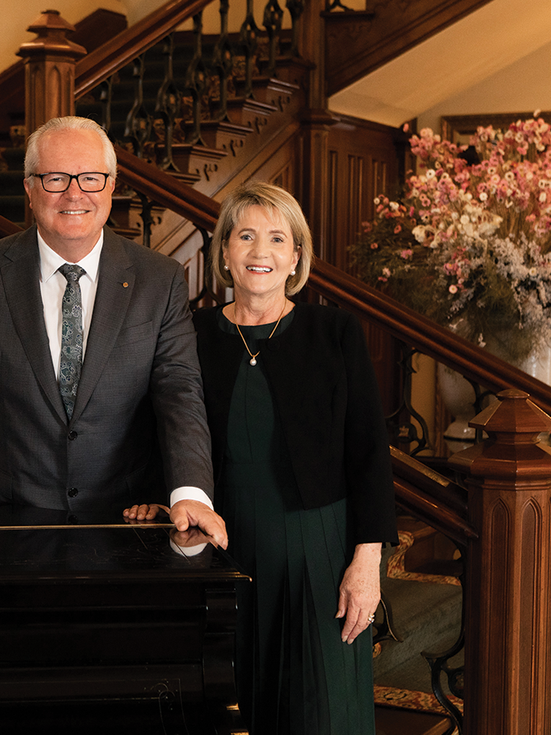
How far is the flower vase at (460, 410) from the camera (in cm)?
450.0
